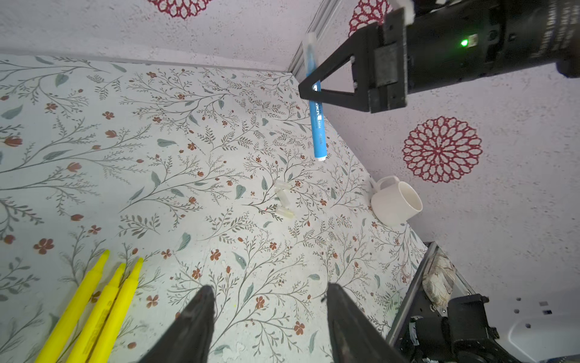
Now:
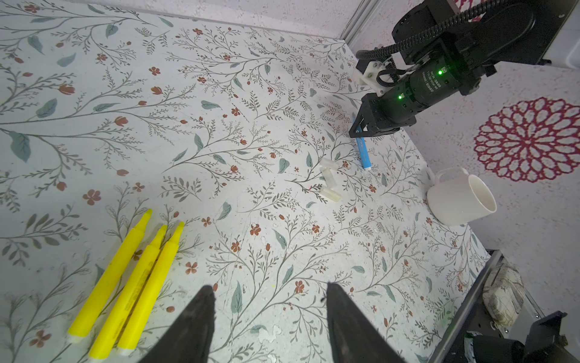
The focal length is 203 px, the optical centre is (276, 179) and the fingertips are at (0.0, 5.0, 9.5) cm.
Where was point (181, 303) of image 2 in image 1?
[143, 337]
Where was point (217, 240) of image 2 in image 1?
[178, 270]
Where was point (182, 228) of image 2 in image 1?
[142, 264]
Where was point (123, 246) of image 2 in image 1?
[79, 291]
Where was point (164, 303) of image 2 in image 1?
[125, 340]
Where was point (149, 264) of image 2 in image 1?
[107, 304]
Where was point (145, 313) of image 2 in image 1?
[105, 353]
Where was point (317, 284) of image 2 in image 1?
[277, 297]
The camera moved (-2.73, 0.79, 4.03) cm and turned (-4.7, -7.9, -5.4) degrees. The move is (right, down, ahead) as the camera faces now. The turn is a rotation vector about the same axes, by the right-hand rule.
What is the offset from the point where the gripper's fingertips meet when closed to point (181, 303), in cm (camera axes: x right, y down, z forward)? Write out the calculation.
Match in image 1: (143, 337)
Lens distortion: small, but non-square pixels can throw off triangulation
Depth by eye: about 21.8 cm
Right of the camera: about -10.1 cm
Down from the camera: about 12.4 cm
Offset = (right, down, depth) - fingertips = (-10.1, 12.4, 21.8) - (0.0, 5.0, 9.5) = (-10.1, 7.4, 12.3) cm
Between the fingers? no
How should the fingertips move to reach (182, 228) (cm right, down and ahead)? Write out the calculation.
Match in image 1: (142, 264)
Lens distortion: small
Without the rotation = (142, 264) rotated by (4.7, 7.9, 5.4) degrees = (176, 229)
Shift in x = 176 - 182 = -6 px, too small to triangulate
Depth by eye: about 24.1 cm
Right of the camera: about -11.0 cm
Down from the camera: about 5.4 cm
Offset = (right, down, depth) - fingertips = (-11.0, 5.4, 24.1) - (0.0, 5.0, 9.5) = (-11.0, 0.4, 14.6) cm
Between the fingers? no
